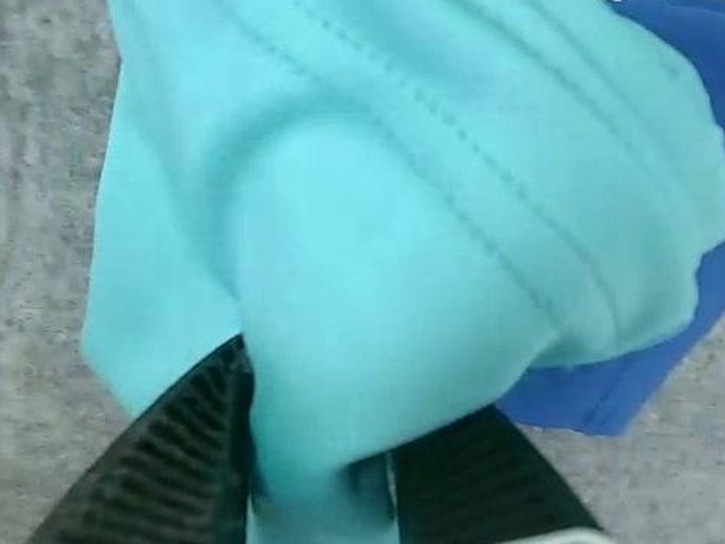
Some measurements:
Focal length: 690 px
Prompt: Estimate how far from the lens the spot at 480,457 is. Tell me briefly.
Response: 9.8 centimetres, roughly.

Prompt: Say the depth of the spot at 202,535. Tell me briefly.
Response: I'd estimate 8.6 centimetres.

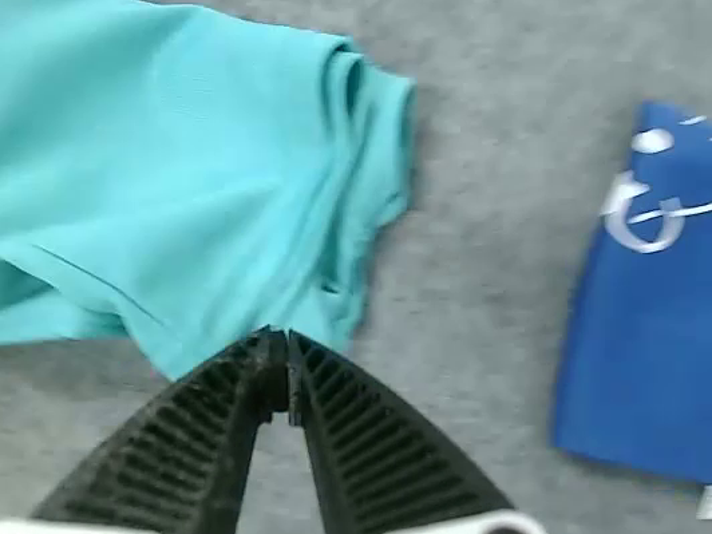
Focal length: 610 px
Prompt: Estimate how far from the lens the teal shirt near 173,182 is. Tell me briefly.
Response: 24.4 centimetres, roughly.

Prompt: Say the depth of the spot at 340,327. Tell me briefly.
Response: I'd estimate 25.1 centimetres.

